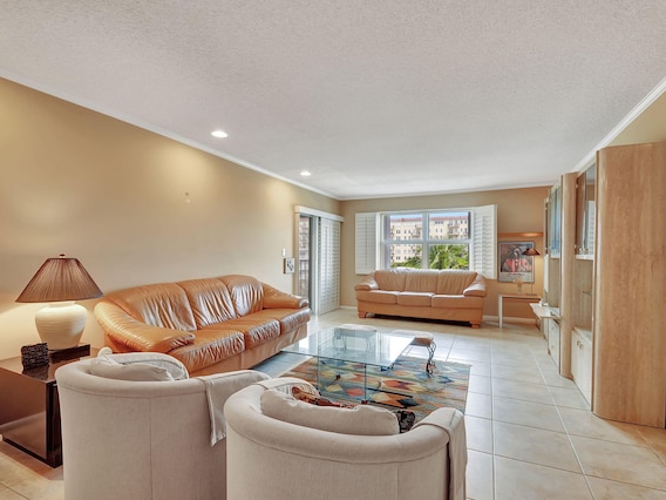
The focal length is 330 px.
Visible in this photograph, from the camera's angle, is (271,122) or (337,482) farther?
(271,122)

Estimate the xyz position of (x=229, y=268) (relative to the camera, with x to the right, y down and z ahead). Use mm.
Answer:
(-1376, 241, 4471)

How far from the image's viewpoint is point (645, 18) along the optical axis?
67.8 inches

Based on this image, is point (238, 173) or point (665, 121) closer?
point (665, 121)

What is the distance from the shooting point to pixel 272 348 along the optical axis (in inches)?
151

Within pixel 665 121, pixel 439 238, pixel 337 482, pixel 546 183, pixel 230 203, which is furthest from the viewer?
pixel 439 238

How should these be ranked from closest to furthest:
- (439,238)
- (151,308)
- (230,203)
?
(151,308)
(230,203)
(439,238)

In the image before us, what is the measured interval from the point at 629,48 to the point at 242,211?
413 centimetres

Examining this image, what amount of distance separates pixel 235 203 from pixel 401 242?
3911 mm

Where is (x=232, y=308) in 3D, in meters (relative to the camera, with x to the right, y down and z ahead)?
(-1.20, 0.70, 4.05)

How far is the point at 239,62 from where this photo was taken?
87.3 inches

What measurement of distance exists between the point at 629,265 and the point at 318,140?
2993 mm

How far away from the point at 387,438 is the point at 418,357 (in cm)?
329

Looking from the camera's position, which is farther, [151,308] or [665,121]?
[151,308]

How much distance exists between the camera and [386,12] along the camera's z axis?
1.71 meters

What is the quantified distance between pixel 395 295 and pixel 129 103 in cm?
480

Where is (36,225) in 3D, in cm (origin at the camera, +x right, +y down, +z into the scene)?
(-223, -18, 257)

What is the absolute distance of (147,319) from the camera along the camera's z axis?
304 cm

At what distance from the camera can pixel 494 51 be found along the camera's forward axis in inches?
80.0

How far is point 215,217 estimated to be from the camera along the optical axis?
167 inches

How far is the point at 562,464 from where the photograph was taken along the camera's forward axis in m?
2.02

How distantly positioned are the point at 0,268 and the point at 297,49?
99.2 inches

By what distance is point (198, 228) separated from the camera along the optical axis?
4.00 meters
